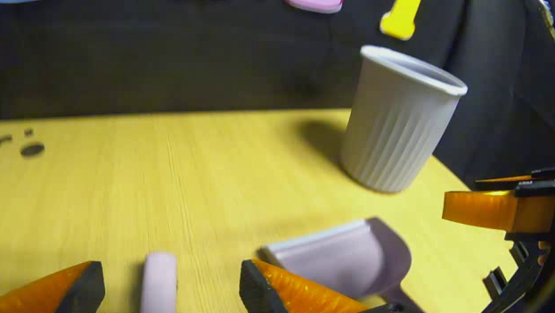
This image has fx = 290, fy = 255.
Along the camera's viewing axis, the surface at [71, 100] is 467 mm out.
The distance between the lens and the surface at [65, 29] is 334 mm.
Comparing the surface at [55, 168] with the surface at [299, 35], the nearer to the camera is the surface at [55, 168].
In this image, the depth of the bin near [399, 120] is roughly 427 mm.
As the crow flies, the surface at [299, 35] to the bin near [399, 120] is 281 mm.
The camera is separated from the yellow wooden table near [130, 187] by 416 mm.
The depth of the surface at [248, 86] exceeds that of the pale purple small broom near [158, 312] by 396 mm.
